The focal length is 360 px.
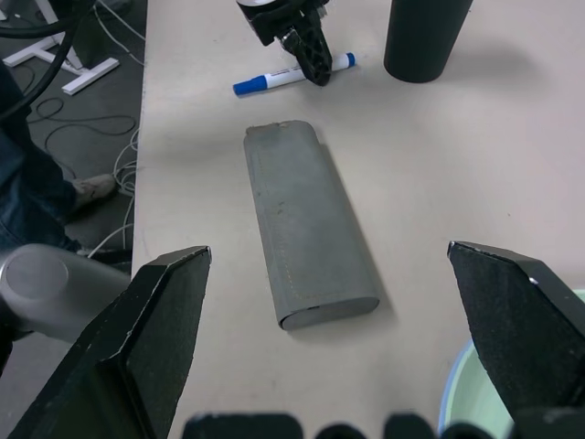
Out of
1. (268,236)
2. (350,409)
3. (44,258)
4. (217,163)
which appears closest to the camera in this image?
(350,409)

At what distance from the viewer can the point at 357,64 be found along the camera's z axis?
35.2cm

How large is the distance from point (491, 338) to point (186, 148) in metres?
0.26

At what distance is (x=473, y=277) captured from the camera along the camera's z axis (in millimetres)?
90

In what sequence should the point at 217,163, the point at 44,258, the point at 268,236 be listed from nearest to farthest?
the point at 268,236, the point at 217,163, the point at 44,258

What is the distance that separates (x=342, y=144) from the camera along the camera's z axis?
0.29 metres

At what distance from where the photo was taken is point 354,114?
30.9 centimetres

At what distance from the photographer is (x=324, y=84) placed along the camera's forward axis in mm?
335

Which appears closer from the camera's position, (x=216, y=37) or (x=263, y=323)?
(x=263, y=323)

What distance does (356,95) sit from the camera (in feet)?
1.06

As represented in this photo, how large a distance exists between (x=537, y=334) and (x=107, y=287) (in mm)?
427

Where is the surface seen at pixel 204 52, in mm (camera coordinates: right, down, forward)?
(-89, -176, 375)

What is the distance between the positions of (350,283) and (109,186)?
1.21m

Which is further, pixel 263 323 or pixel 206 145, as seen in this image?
pixel 206 145

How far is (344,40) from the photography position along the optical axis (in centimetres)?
37.7

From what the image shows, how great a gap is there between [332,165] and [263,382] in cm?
16.6

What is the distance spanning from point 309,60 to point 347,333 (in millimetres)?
235

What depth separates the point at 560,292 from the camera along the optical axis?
6.7 cm

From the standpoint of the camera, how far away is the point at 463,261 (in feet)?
0.31

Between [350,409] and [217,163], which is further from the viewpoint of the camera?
[217,163]

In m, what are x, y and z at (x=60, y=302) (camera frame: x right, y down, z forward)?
(-0.231, 0.083, 0.361)

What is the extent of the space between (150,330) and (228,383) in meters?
0.14

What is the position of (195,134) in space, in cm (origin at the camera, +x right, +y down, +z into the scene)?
(-7.9, -7.2, 30.4)
